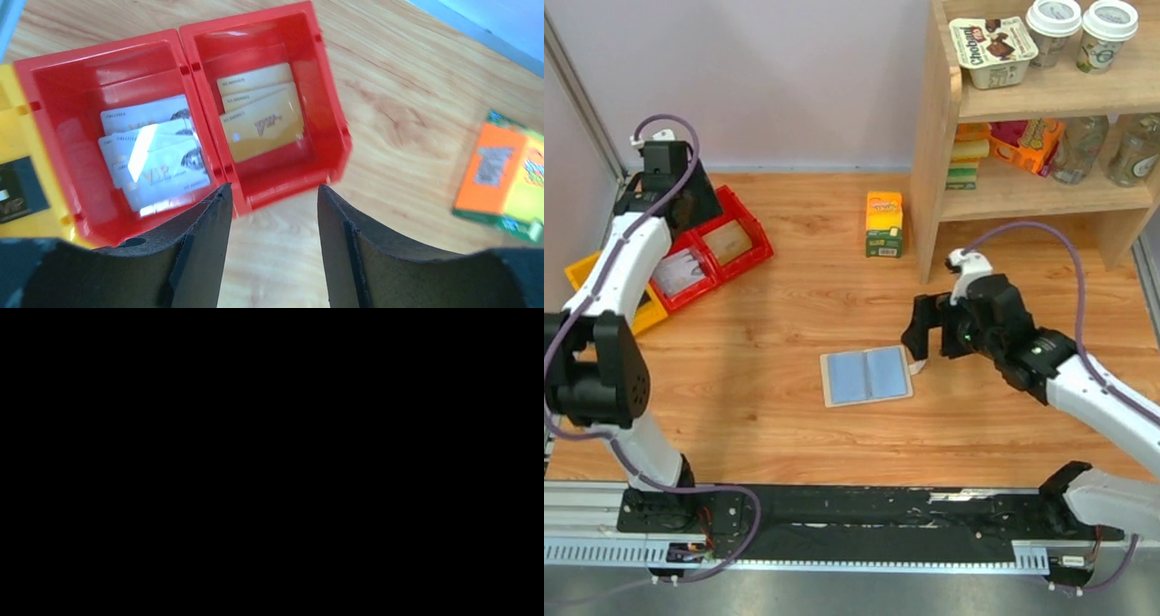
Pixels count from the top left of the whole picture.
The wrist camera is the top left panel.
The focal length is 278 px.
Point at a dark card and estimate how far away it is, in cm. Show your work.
Location: (20, 188)
Edge pixels: (5, 162), (24, 215)
Size in pixels = √((24 - 5)² + (215 - 162)²) = 56 px
Real size ≈ 5.4 cm
Distance from the camera = focal length · real size / size in pixels = 278 · 5.4 / 56 = 26.8 cm
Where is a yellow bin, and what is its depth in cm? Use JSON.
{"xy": [9, 129], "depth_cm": 26.4}
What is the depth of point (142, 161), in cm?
28.6
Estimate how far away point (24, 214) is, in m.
0.269
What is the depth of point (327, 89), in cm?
25.5
